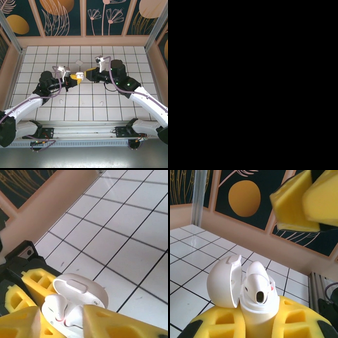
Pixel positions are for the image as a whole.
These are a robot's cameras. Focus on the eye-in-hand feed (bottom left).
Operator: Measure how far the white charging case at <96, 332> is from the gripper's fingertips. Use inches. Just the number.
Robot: 1.2
